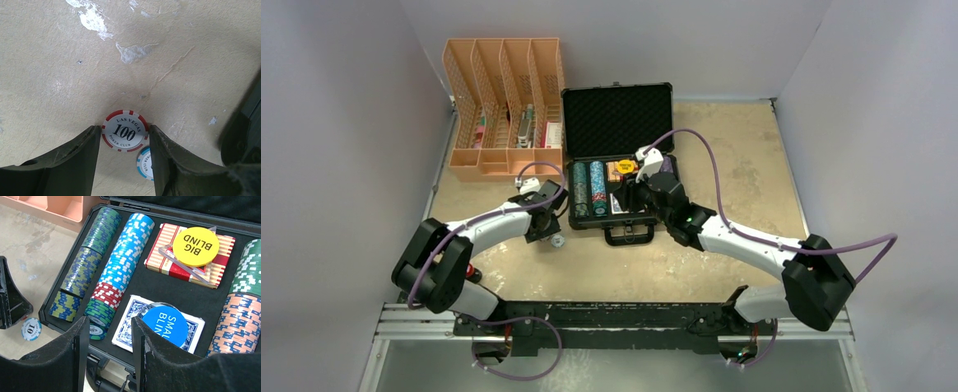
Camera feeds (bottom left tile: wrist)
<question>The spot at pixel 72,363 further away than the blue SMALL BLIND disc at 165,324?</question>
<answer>no</answer>
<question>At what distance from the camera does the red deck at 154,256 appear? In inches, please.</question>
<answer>I'd estimate 10 inches.</answer>
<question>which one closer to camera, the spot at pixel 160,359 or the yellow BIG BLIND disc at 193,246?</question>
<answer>The spot at pixel 160,359 is nearer the lens.</answer>
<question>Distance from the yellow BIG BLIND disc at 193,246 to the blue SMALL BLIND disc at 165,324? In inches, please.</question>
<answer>4 inches</answer>
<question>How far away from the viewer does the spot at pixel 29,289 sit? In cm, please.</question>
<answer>That's 35 centimeters.</answer>
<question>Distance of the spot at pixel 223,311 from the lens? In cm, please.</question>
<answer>The depth is 22 centimeters.</answer>
